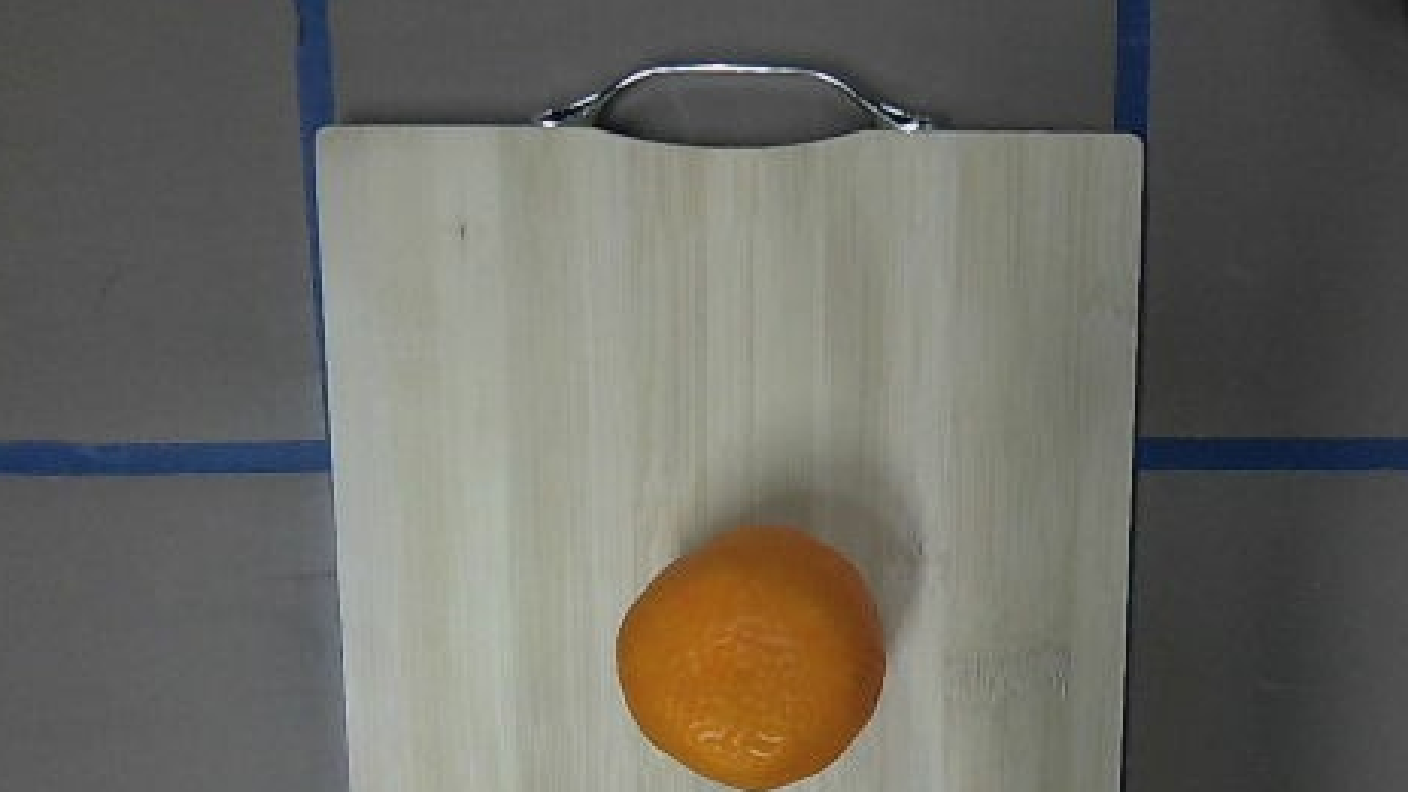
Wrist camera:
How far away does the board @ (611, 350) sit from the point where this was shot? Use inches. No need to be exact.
17 inches

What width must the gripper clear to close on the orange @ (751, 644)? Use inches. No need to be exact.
3 inches

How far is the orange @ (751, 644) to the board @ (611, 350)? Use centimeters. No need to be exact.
11 centimeters

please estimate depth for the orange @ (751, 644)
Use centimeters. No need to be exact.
36 centimeters

